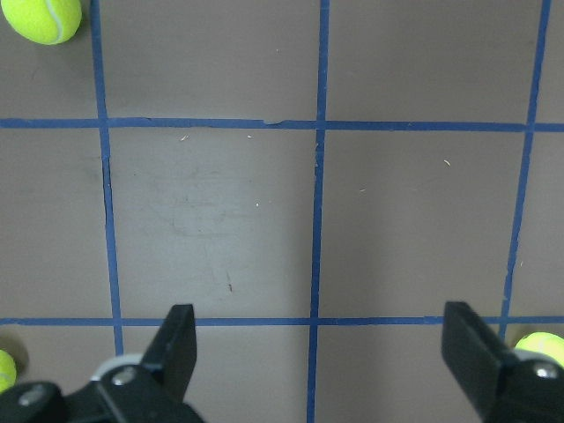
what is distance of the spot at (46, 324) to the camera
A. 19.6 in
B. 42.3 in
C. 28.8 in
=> A
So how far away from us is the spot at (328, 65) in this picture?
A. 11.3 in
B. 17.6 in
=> B
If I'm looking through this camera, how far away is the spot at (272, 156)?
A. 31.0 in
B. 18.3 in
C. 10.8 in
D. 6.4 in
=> B
